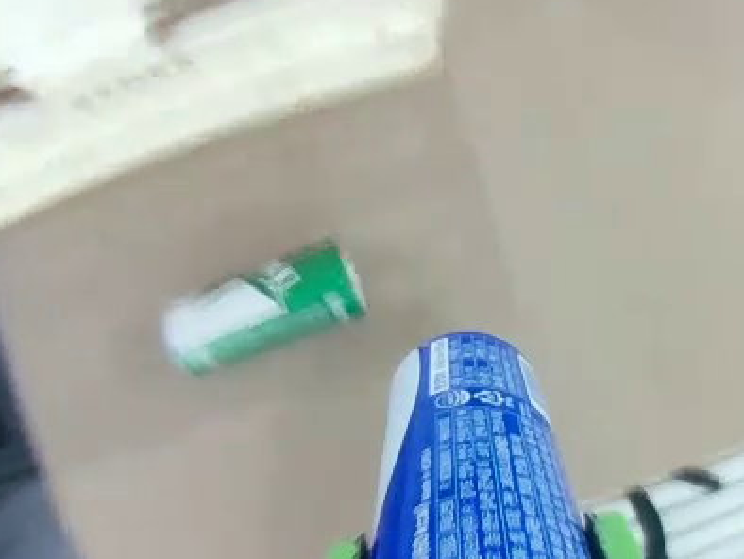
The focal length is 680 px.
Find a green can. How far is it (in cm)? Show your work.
Position in the image: (306, 291)
Edge pixels: (248, 274), (275, 347)
Size in pixels = √((275 − 248)² + (347 − 274)²) = 78 px
True size ≈ 5.1 cm
Depth = focal length × true size ÷ size in pixels = 680 × 5.1 ÷ 78 = 44.5 cm
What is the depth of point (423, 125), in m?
0.48
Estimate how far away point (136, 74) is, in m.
0.31
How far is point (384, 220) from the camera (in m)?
0.48
